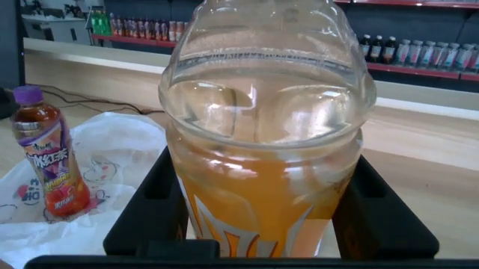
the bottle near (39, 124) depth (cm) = 33
